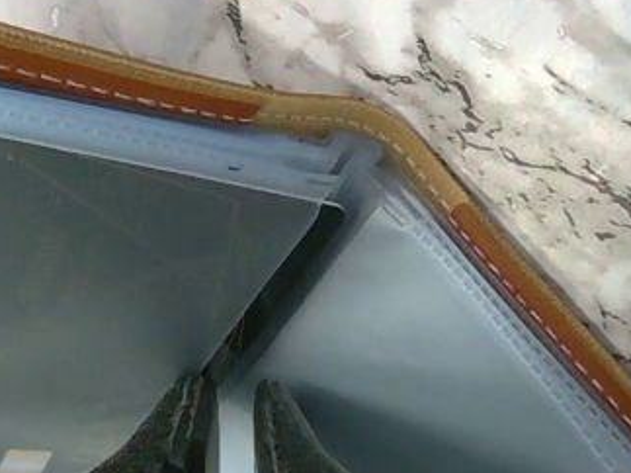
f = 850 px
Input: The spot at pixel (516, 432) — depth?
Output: 12.2 cm
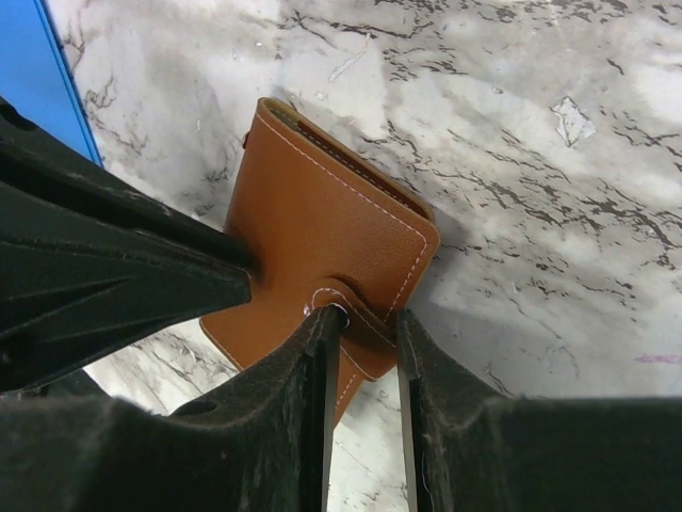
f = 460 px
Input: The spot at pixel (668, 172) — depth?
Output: 10.0 cm
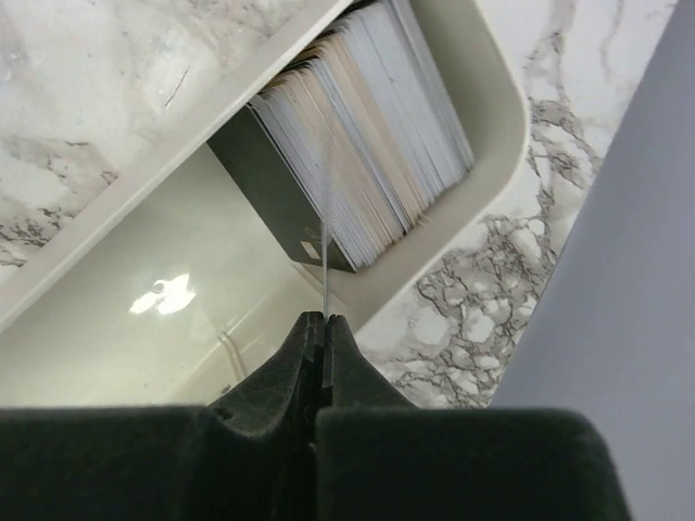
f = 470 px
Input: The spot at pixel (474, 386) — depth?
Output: 34.9 cm
